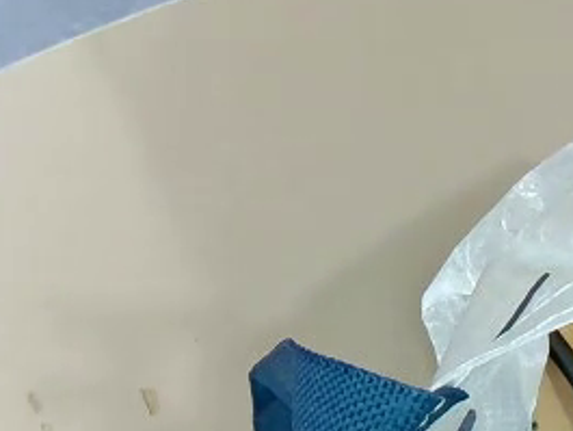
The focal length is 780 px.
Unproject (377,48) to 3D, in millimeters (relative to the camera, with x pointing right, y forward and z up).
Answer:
(45, 395, 86)

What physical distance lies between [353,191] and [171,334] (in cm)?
11.2

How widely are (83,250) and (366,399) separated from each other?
0.939 feet

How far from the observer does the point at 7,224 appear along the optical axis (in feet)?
1.26

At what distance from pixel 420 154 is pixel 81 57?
184 mm

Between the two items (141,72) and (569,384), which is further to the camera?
(141,72)

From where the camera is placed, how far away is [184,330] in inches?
14.62

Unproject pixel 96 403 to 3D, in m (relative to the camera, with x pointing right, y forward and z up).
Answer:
(-0.095, 0.366, -0.088)

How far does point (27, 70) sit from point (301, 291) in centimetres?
18.9

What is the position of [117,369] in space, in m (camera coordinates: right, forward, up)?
(-0.083, 0.369, -0.072)

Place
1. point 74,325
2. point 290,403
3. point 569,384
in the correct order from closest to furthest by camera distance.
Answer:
point 290,403 < point 569,384 < point 74,325

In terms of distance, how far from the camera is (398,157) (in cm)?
38.3

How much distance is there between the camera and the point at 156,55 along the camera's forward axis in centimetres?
39.9

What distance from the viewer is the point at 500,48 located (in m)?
0.39

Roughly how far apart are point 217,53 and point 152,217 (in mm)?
90

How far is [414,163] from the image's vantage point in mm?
382

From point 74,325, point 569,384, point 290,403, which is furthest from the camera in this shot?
point 74,325

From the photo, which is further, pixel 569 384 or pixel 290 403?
pixel 569 384

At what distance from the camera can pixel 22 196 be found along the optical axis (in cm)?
38.8

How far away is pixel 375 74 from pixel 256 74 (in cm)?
6.0

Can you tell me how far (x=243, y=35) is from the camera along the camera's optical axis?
39.9 cm

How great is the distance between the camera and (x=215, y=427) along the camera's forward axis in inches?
14.24
